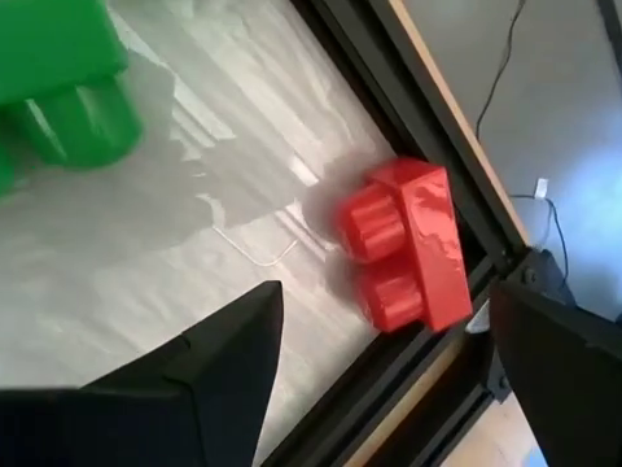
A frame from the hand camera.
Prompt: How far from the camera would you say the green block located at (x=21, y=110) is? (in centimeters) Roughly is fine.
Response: 11 cm

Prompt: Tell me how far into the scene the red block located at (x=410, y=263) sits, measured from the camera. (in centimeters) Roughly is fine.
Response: 16 cm

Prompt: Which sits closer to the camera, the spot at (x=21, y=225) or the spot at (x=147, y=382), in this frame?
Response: the spot at (x=147, y=382)

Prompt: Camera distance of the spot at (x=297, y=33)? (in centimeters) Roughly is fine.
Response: 15 cm

